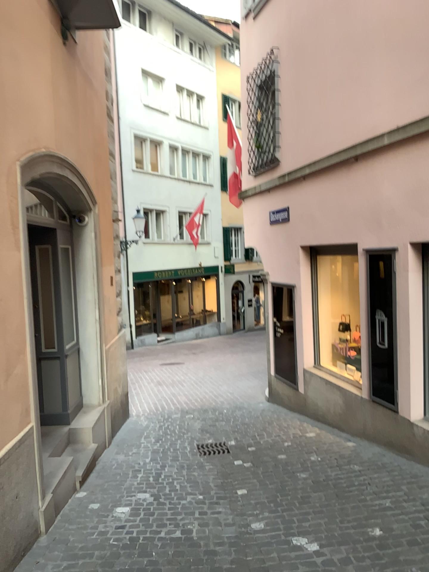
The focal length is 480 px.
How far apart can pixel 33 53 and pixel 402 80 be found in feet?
10.7

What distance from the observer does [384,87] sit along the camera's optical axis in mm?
4676

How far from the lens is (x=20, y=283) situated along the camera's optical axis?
3213 millimetres

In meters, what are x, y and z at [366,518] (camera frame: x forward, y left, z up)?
(3.47, -1.09, -1.70)

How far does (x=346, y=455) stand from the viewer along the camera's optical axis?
4.86 metres

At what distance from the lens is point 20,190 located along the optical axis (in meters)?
3.20

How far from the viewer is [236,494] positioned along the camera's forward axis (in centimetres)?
409

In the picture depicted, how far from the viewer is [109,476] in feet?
14.9

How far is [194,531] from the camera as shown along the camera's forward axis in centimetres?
342

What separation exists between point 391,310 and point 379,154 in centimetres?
157

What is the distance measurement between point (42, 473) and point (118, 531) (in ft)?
2.37

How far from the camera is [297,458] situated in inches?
193

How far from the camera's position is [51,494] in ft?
12.3

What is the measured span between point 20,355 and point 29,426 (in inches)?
19.4

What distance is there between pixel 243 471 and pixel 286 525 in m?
1.16

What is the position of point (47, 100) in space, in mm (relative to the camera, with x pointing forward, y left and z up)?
(4023, 1416, 1544)

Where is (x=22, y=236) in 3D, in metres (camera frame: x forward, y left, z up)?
(3.21, 1.29, 0.32)
